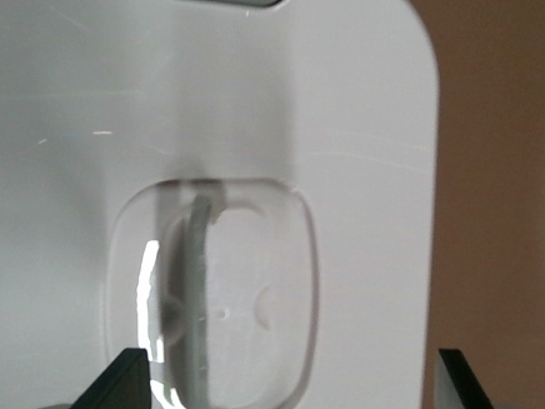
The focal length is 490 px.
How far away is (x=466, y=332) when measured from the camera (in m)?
0.462

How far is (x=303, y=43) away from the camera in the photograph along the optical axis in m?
0.235

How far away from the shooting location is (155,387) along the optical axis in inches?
9.93

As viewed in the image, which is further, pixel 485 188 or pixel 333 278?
pixel 485 188

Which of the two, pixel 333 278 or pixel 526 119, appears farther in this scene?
pixel 526 119

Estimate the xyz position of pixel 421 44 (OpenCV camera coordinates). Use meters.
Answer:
(0.079, -0.085, 0.248)

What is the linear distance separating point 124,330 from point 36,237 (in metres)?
0.060

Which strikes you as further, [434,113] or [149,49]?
[434,113]

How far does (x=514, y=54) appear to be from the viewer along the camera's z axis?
1.415 ft

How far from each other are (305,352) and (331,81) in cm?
14.4

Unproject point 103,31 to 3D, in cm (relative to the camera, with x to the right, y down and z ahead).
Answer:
(-7.2, -7.4, 21.5)

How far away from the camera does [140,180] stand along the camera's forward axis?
231 mm

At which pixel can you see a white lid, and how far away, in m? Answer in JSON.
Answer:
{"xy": [334, 80], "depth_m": 0.242}

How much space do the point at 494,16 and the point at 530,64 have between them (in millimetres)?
61

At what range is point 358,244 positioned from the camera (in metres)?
0.260

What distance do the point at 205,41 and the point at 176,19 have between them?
15mm

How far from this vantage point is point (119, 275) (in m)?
0.238

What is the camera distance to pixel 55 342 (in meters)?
0.233
